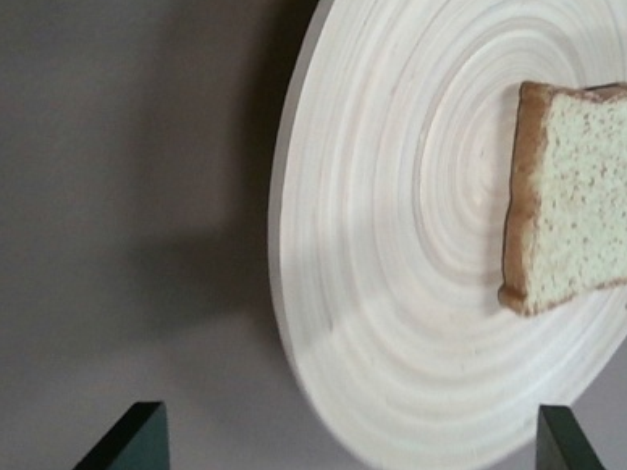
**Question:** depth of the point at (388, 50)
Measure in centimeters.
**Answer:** Depth: 21.7 cm.

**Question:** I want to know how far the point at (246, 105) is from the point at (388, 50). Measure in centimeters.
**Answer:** approx 5.3 cm

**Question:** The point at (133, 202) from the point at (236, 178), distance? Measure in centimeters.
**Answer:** It comes to 3.7 cm.

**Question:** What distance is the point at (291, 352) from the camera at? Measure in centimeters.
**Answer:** The camera is 21.6 cm from the point at (291, 352).

